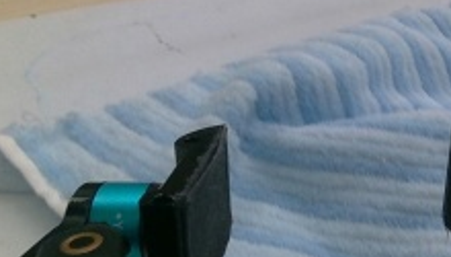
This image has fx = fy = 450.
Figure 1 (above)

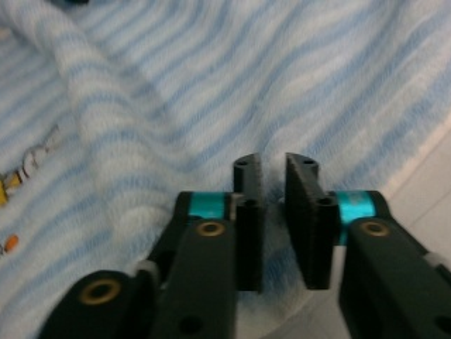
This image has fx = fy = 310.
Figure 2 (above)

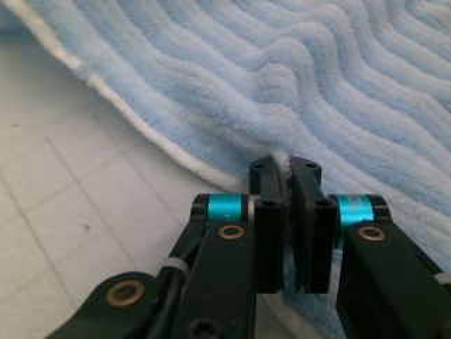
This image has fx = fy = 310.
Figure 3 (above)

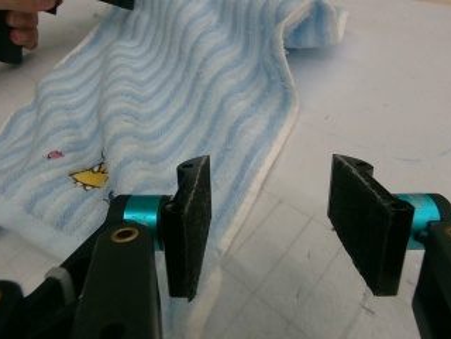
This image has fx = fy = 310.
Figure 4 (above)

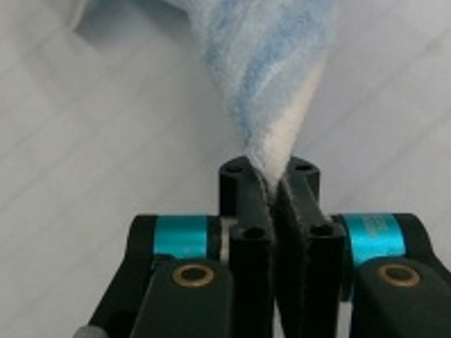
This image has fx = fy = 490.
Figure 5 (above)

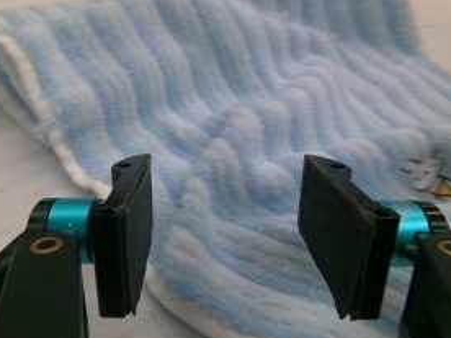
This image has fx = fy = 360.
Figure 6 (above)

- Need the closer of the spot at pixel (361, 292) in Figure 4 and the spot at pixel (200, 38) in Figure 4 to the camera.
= spot at pixel (361, 292) in Figure 4
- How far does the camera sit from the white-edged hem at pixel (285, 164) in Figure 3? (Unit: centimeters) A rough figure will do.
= 10
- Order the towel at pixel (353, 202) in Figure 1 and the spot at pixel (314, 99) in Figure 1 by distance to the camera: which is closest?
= towel at pixel (353, 202) in Figure 1
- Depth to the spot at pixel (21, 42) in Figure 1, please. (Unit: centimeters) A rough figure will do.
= 27
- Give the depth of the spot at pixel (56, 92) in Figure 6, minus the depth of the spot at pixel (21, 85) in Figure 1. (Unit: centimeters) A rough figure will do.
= -9
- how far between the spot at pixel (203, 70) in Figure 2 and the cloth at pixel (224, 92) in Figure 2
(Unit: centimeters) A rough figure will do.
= 2
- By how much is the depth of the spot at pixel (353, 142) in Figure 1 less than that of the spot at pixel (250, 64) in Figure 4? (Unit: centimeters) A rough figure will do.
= 6
